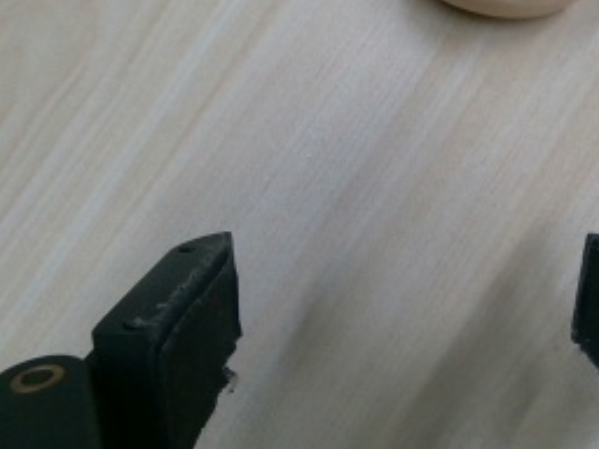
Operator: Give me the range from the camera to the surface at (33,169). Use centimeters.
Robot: 15.3 cm from the camera.
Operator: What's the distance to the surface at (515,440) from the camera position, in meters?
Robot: 0.110 m or so.
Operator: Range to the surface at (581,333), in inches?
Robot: The camera is 4.0 in from the surface at (581,333).
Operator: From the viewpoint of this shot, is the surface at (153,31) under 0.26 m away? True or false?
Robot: True.
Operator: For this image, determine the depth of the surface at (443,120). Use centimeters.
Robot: It's 12.8 cm away.
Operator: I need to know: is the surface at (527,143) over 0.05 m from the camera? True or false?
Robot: True.
